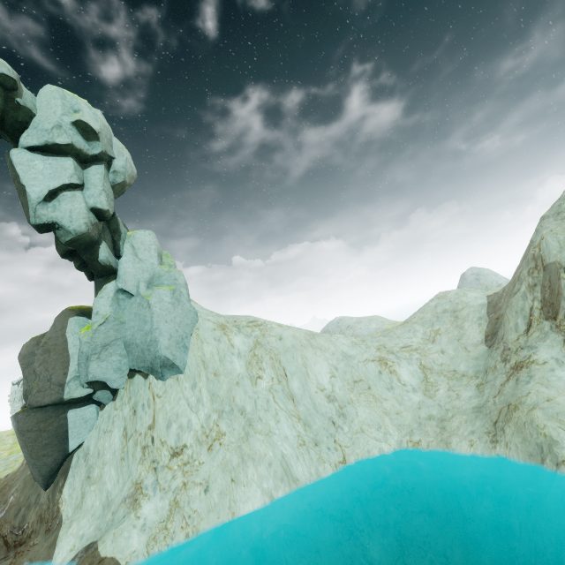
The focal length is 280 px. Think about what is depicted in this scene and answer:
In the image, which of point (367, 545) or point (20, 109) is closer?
point (367, 545)

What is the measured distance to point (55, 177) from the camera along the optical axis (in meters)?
17.0

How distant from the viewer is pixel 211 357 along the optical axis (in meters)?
20.1

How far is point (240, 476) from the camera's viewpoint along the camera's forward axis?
15.5 meters

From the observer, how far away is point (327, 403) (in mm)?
19000

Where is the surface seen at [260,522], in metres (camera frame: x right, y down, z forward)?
(-1.09, 12.08, 14.24)

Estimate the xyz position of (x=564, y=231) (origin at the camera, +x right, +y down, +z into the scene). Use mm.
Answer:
(16115, -2900, 16141)

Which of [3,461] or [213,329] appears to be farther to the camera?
[3,461]

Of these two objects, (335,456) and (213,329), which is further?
(213,329)

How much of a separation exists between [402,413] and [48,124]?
28015 millimetres

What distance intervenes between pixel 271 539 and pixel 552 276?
20.2 metres

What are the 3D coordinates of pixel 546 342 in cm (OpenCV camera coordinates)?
(1344, 303, 1436)

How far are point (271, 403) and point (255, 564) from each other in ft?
24.3

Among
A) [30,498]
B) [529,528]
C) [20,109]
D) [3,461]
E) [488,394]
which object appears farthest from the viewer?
[3,461]

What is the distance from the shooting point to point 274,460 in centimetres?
1599

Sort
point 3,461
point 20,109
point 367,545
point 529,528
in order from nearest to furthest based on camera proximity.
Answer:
point 529,528 < point 367,545 < point 20,109 < point 3,461

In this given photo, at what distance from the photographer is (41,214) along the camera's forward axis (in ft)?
53.8

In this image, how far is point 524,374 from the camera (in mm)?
14039

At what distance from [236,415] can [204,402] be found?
2.37m

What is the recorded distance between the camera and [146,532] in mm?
14047

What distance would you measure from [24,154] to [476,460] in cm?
2950

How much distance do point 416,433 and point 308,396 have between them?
668cm

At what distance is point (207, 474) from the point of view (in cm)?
1577
